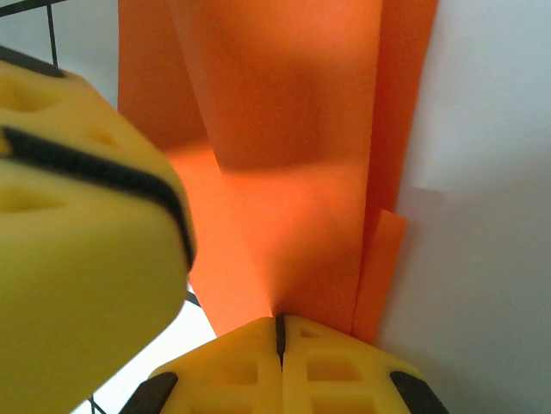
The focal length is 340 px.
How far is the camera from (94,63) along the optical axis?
0.12 m

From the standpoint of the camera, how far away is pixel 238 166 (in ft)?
0.28

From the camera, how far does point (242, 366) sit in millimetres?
71

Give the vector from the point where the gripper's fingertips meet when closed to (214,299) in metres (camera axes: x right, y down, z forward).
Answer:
(-0.021, -0.006, 0.014)

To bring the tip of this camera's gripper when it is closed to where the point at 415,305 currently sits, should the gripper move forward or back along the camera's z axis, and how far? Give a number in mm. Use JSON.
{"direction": "back", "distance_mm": 21}

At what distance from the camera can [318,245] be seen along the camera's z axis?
0.263ft

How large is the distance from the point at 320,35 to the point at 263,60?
0.044ft

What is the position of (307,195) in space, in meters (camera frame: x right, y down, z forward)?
(0.007, -0.004, 0.078)

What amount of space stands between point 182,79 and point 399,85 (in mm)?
61

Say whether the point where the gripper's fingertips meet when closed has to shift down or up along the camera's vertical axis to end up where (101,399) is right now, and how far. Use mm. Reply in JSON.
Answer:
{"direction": "down", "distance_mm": 67}

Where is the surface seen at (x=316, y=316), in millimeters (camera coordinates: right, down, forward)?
(10, 27, 86)

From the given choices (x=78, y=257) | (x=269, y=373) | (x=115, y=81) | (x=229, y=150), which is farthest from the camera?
(x=115, y=81)

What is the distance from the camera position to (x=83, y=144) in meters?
0.04

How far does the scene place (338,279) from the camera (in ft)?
0.26

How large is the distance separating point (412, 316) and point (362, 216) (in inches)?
0.95

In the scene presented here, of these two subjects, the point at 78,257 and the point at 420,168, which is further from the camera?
the point at 420,168

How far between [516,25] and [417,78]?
1.6cm

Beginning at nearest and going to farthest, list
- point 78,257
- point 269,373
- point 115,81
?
point 78,257, point 269,373, point 115,81

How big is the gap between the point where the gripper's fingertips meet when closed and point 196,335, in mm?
41

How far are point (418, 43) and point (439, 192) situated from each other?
0.091ft

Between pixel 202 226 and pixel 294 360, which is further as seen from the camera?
pixel 202 226

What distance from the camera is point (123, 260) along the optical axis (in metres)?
0.03

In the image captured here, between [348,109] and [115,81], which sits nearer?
[348,109]

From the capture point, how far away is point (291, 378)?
2.42 inches

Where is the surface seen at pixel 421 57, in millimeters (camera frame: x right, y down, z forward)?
(27, -28, 61)

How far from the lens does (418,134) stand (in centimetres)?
6.5
